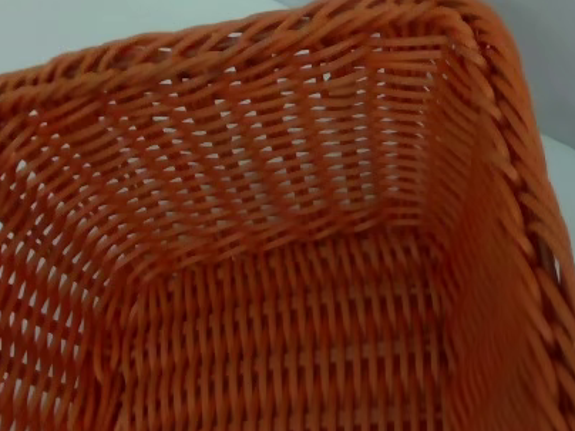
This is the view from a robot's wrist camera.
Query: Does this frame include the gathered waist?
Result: No.
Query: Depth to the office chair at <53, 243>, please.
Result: Not visible.
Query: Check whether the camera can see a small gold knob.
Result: No.
